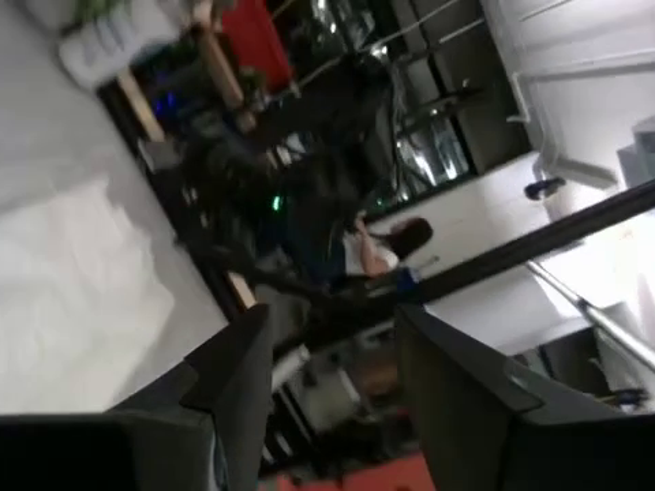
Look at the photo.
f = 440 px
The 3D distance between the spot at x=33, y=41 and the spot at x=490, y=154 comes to 4.007 m.
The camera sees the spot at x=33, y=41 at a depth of 0.575 m.
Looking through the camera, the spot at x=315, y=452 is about 0.885 m away.
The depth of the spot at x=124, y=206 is 0.625 m.
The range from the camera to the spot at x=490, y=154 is 4.087 m.
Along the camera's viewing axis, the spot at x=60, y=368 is 0.394 m out.
